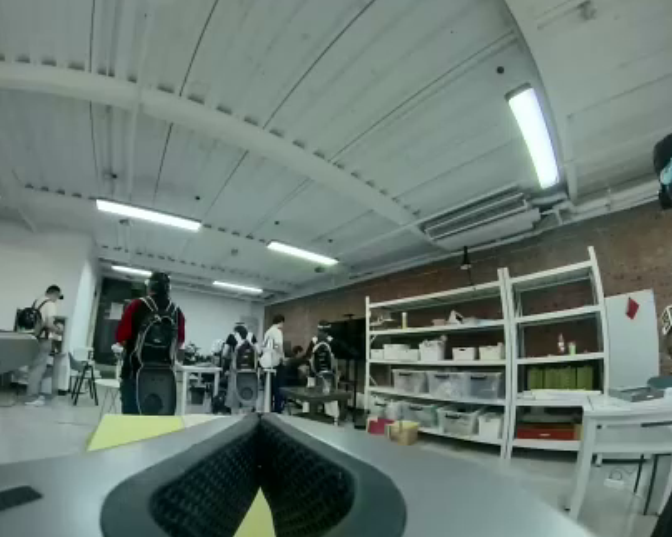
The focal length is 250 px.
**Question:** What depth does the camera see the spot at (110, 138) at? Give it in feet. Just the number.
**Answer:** 5.3

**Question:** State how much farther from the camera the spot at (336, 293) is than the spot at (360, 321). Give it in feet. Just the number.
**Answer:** 3.4

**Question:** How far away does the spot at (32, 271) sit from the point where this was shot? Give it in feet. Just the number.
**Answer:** 7.1

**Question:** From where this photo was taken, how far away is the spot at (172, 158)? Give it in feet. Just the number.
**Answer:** 6.9

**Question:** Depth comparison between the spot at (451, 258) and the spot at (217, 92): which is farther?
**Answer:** spot at (451, 258)

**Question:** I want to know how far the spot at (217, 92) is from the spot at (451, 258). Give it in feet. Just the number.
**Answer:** 12.2

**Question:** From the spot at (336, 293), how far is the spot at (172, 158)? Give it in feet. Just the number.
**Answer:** 13.5

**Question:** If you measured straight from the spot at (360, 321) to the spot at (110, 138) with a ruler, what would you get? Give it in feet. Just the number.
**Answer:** 14.3

